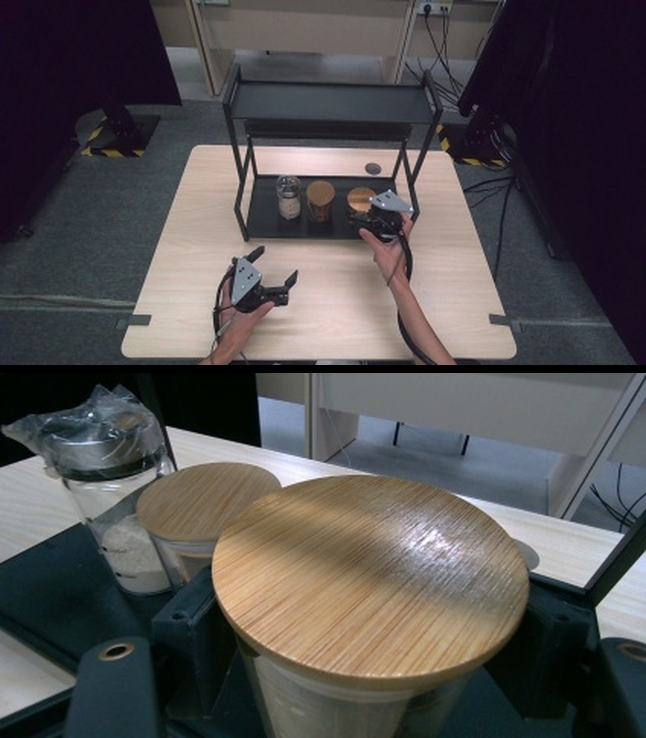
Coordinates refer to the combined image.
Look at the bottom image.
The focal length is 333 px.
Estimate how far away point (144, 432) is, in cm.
17.3
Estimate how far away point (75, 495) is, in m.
0.176
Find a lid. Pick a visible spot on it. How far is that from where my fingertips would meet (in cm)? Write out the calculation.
Where the fingertips would meet: pixel (348, 575), depth ≈ 11.2 cm
Lid: pixel (368, 575), depth ≈ 5.8 cm
Forward = object depth - fingertip depth = 5.8 - 11.2 = -5.4 cm
Right of the fingertips ≈ -0.1 cm
Down from the fingertips ≈ -0.3 cm
Straight-line distance = sqrt(forward^2 + right^2 + down^2) = sqrt((-5.4)^2 + (-0.1)^2 + (-0.3)^2) = 5.4 cm
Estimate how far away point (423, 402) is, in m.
1.397
